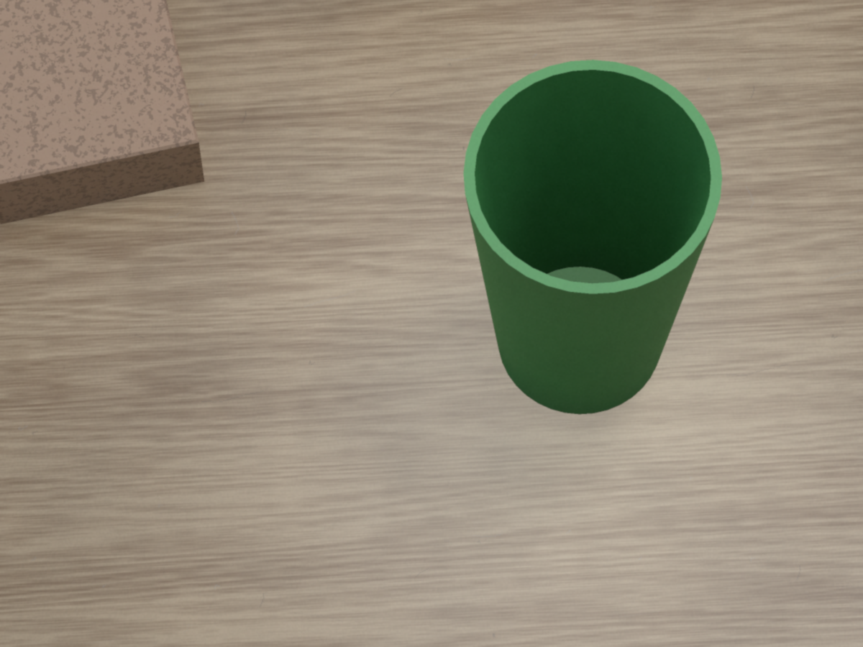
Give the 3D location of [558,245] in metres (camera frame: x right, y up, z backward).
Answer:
(0.037, 0.023, -1.110)

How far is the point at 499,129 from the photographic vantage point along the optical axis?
1.031m

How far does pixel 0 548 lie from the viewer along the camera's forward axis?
3.589 ft

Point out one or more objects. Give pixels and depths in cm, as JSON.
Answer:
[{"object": "cup", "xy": [588, 215], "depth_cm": 109.6}]

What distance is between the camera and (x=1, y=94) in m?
1.119

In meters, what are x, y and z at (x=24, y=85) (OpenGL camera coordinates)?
(-0.121, 0.071, -1.121)

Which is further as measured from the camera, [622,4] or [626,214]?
[622,4]

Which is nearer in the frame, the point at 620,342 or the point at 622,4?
the point at 620,342

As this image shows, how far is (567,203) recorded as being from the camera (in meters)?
1.090

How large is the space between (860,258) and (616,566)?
0.402 feet

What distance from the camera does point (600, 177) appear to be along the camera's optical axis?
1.077 m

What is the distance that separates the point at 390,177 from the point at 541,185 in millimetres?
78

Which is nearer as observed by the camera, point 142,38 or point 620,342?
point 620,342

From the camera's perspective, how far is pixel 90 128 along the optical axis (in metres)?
1.115

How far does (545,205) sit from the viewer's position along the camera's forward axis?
3.565 ft

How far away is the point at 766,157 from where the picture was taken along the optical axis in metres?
1.142

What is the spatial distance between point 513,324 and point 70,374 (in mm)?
144
